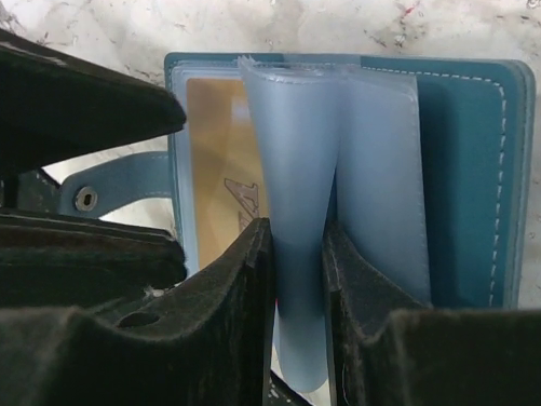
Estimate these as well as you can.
Q: Relative to my gripper, is the gold card on the left or the right? Reply in plain English.
A: My answer: left.
Q: The gold card is how far from the camera? Reply in plain English.
A: Somewhere near 0.166 m.
